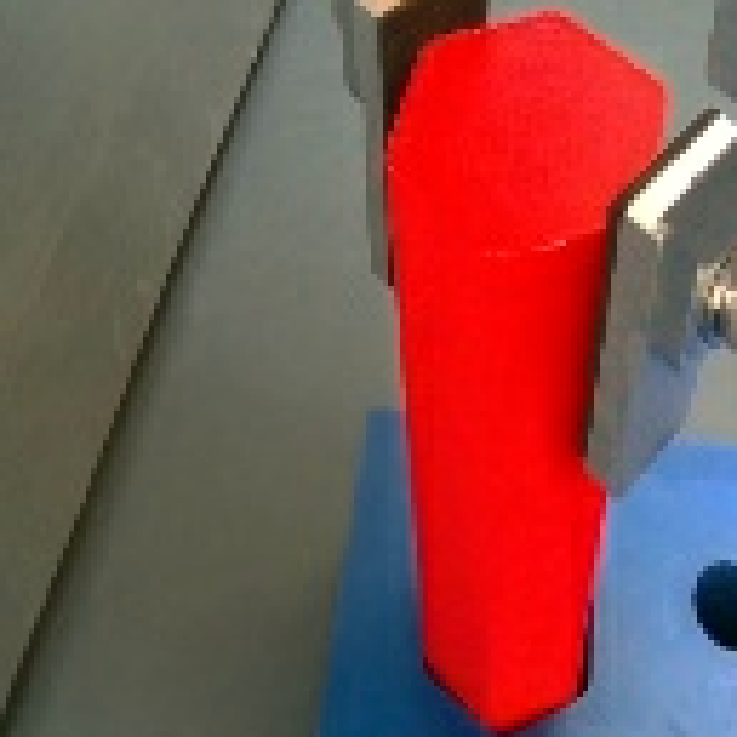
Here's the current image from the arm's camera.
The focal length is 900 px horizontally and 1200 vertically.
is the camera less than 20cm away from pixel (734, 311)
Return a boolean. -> True
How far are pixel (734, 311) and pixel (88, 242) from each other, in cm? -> Taking depth into account, pixel (734, 311) and pixel (88, 242) are 25.0cm apart.
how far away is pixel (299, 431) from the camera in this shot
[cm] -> Looking through the camera, pixel (299, 431) is about 30.9cm away.
